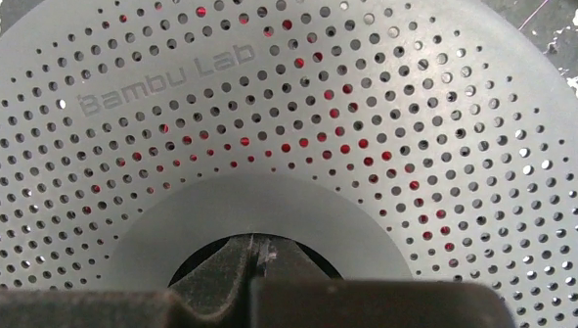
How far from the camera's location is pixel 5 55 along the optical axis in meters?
0.100

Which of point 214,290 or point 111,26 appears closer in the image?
point 214,290

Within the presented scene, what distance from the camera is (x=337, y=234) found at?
10.9 cm

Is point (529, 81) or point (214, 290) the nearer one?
point (214, 290)

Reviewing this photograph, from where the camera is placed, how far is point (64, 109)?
0.103 metres

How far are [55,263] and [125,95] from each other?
5.0 centimetres

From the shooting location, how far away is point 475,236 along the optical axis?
0.106 m

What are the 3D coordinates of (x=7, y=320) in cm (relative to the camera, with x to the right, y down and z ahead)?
(-2.1, 1.2, 3.2)

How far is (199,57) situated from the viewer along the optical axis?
9.9 centimetres

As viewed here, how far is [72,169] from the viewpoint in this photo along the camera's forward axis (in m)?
0.106

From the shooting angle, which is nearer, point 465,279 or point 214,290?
point 214,290

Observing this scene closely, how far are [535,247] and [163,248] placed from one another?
3.76 inches

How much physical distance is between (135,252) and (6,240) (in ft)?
0.113

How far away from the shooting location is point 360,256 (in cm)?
11.0

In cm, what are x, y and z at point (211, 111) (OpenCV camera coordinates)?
(-1.9, -1.3, 10.2)

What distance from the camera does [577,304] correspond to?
0.358 ft

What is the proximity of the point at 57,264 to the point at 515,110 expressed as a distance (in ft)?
0.403

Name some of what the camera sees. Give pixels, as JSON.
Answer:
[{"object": "red cable", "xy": [286, 148]}]
